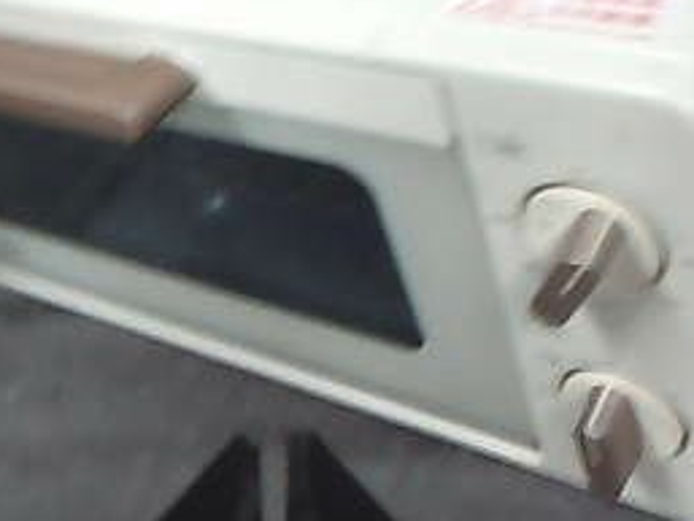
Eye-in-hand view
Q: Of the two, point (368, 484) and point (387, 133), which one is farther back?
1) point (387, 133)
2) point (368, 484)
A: 2
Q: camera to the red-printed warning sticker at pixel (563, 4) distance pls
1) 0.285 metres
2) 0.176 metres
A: 1
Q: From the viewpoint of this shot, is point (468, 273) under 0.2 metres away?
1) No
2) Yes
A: 1
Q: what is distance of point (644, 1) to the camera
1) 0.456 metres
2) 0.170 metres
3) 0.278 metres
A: 3
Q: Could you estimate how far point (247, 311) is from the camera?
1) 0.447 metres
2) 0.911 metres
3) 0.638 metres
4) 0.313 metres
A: 1
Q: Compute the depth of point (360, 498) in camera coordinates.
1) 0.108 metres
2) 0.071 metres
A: 1
